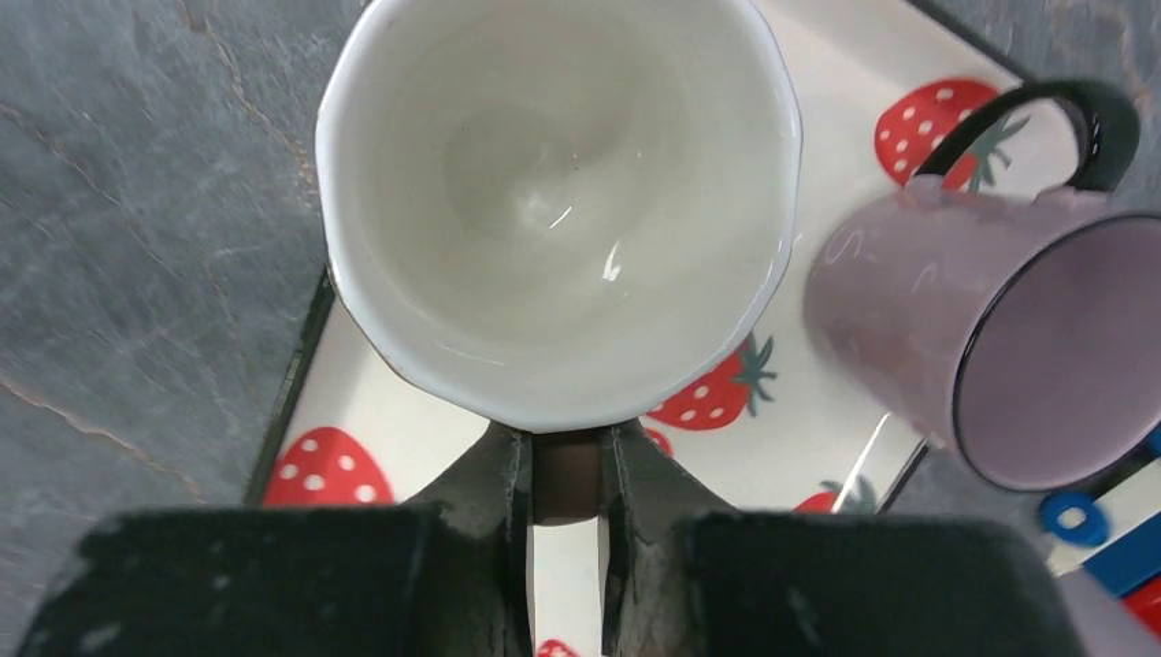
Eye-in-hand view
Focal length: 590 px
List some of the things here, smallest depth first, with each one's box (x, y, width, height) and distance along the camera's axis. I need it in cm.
- strawberry print tray: [248, 0, 828, 657], 22.1 cm
- purple mug: [804, 81, 357, 409], 22.8 cm
- blue plastic object: [1039, 491, 71, 57], 30.6 cm

